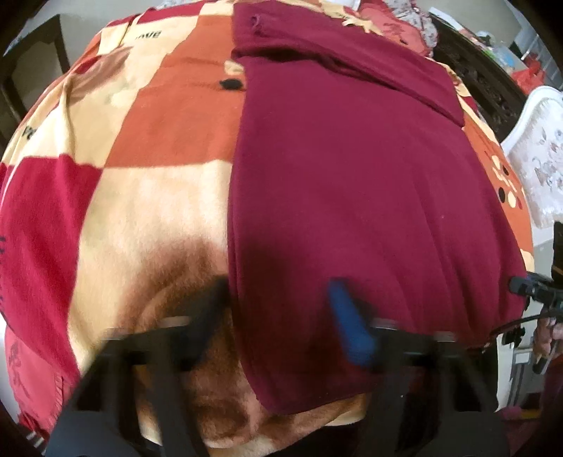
Pixel (419, 176) appears at a camera distance of 17 cm.
The additional distance from the camera to pixel (454, 147), beyond pixel (315, 100), is 4 cm.
For pixel (384, 72) versus pixel (169, 158), the deeper object is pixel (384, 72).
The camera sees pixel (440, 157) at a depth of 19 cm.
Seen from the camera, pixel (302, 266) lies at a depth of 12 cm.
